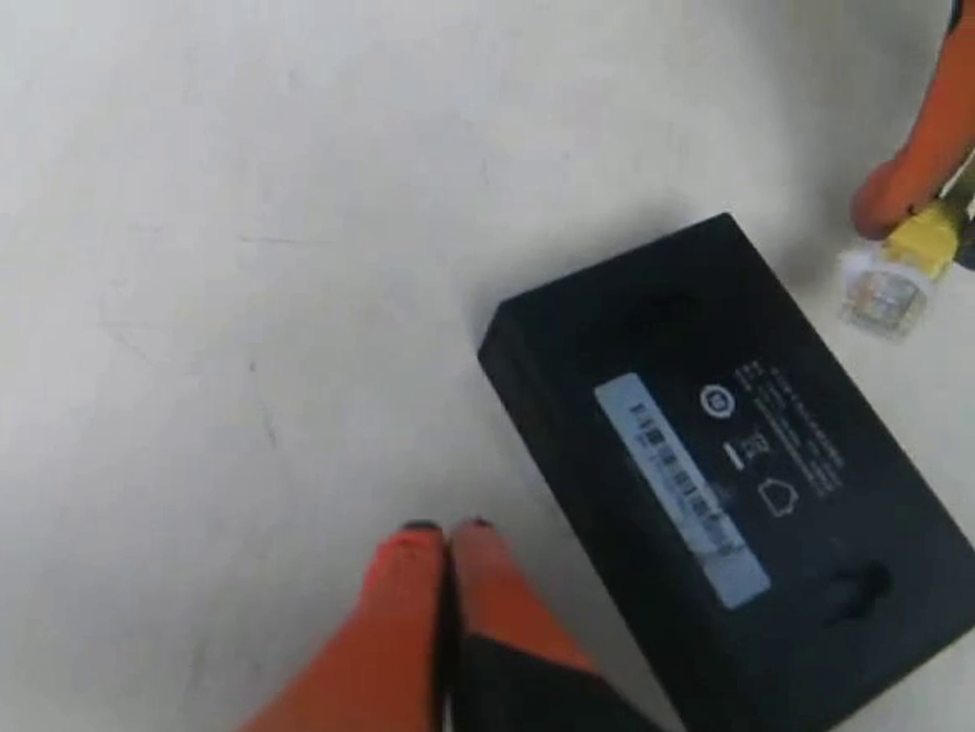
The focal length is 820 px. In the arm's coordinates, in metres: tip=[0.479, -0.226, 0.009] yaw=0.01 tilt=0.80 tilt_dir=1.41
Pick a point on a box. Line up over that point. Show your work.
Box: pixel (742, 499)
Going straight down, the gripper lands at: (421, 607)
Error right in the image ≈ 0.048 m
Error up in the image ≈ 0.015 m
Image right, in the arm's axes = (cos(yaw), sin(yaw)) = (cos(0.01), sin(0.01)) = (1.000, 0.010)
Image up, in the arm's axes = (-sin(yaw), cos(yaw)) = (-0.010, 1.000)
Move = error right × image right + error up × image up = 0.048 × (1.000, 0.010) + 0.015 × (-0.010, 1.000) = (0.048, 0.015) m
Goal = tip + move = (0.479, -0.226) + (0.048, 0.015) = (0.527, -0.211) m
Distance to move = √(0.048² + 0.015²) = 0.050 m
Lined up before moving (within 0.02 m)? 0.050 ≥ 0.02, so no
